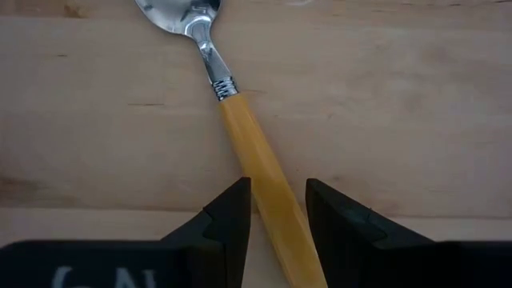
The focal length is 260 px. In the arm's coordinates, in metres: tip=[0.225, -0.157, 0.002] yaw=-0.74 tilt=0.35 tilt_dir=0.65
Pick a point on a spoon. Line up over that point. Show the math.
Spoon: at (184, 17)
Where the gripper would land: (280, 190)
Gap right in the picture ~ -0.043 m
Gap up in the picture ~ 0.080 m
Picture right, in the arm's axes = (cos(yaw), sin(yaw)) = (cos(-0.74), sin(-0.74)) = (0.738, -0.674)
Picture up, in the arm's axes = (-sin(yaw), cos(yaw)) = (0.674, 0.738)
Move = gap right * picture right + gap up * picture up = -0.043 * (0.738, -0.674) + 0.080 * (0.674, 0.738) = (0.022, 0.088) m
Goal = tip + move = (0.225, -0.157) + (0.022, 0.088) = (0.247, -0.069) m
Length of the move = sqrt(0.022**2 + 0.088**2) = 0.091 m
Lined up to begin with (within 0.02 m)? 0.091 >= 0.02, so no
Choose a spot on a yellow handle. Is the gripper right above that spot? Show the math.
Yellow handle: at (283, 217)
Where the gripper would land: (280, 190)
Gap right in the picture ~ 0.001 m
Gap up in the picture ~ -0.011 m
Picture right, in the arm's axes = (cos(yaw), sin(yaw)) = (cos(-0.74), sin(-0.74)) = (0.738, -0.674)
Picture up, in the arm's axes = (-sin(yaw), cos(yaw)) = (0.674, 0.738)
Move = gap right * picture right + gap up * picture up = 0.001 * (0.738, -0.674) + (-0.011) * (0.674, 0.738) = (-0.007, -0.009) m
Goal = tip + move = (0.225, -0.157) + (-0.007, -0.009) = (0.218, -0.166) m
Length of the move = sqrt((-0.007)**2 + (-0.009)**2) = 0.011 m
Lined up (within 0.02 m)? 0.011 < 0.02, so yes
